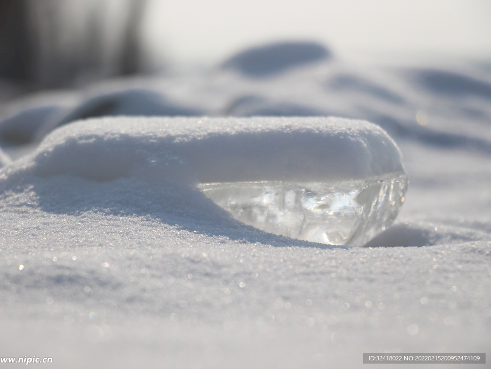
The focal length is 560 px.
Along the viewing direction, how far away is the transparent ice chunk located at (315, 207), in centimeters? Round it. Don't use digits. Fifty-two centimetres.
